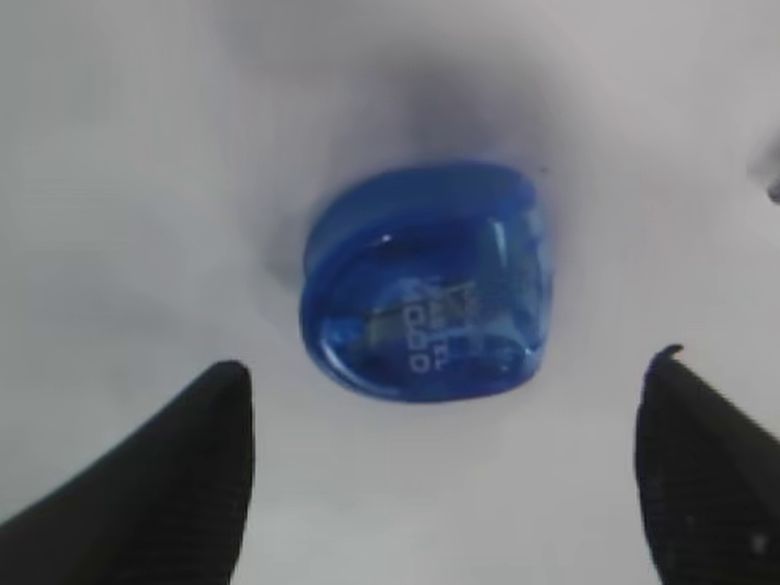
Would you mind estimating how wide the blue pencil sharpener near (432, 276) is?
My estimate is 3.8 cm.
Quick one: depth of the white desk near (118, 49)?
The white desk near (118, 49) sits about 11.4 cm away.
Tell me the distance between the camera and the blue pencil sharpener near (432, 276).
Close to 11.4 cm.
